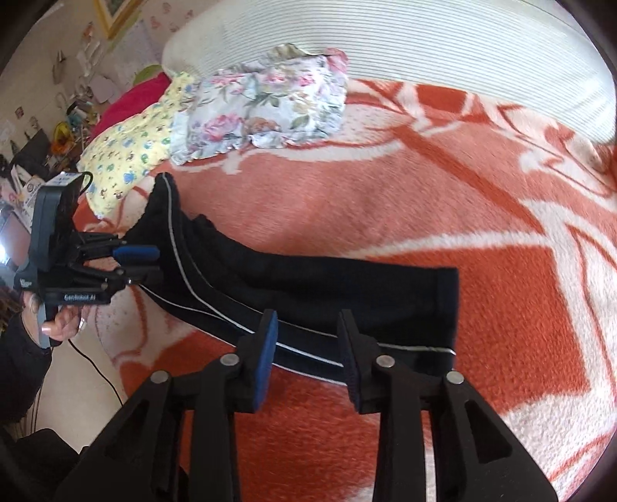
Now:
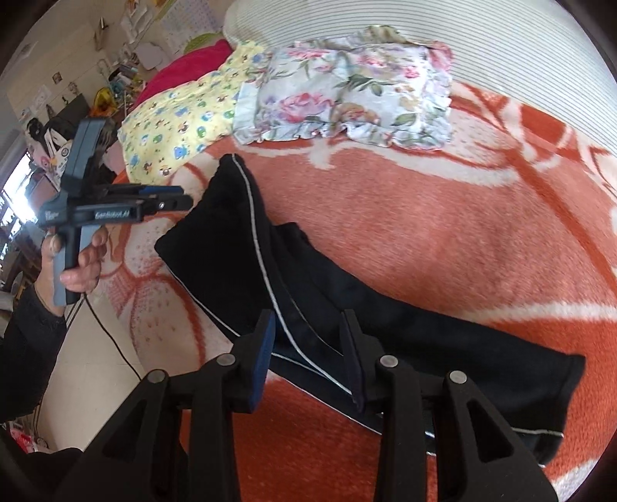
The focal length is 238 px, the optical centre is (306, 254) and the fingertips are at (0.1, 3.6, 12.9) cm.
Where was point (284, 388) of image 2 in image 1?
[201, 339]
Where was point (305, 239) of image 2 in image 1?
[210, 225]
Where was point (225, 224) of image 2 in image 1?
[158, 226]
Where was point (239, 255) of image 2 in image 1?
[166, 245]
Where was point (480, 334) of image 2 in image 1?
[341, 268]
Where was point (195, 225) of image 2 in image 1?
[139, 231]
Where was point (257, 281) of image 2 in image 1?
[172, 262]
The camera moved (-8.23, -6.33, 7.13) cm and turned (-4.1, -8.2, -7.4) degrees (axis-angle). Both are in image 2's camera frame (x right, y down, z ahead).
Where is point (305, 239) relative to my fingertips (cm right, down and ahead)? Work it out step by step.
Match in image 1: (210, 225)
Lens distortion: too large to triangulate
Depth by eye ~ 26.2 cm
Right of the camera = (x - centre x) * depth / focal length = (305 - 306) * 26.2 / 238 = -0.1 cm
Down from the camera = (y - centre y) * depth / focal length = (239 - 254) * 26.2 / 238 = -1.7 cm
Offset = (right, down, depth) - fingertips = (-0.1, -1.7, 26.2) - (0.1, 3.6, 12.9) = (-0.2, -5.3, 13.3) cm
Between the fingers? no
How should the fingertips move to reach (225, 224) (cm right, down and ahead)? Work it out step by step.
Match in image 1: (158, 226)
Lens distortion: too large to triangulate
Depth by eye ~ 30.5 cm
Right of the camera ~ -10.9 cm
Down from the camera ~ -4.0 cm
Offset = (right, down, depth) - fingertips = (-10.9, -4.0, 30.5) - (0.1, 3.6, 12.9) = (-11.0, -7.6, 17.6) cm
Between the fingers? no
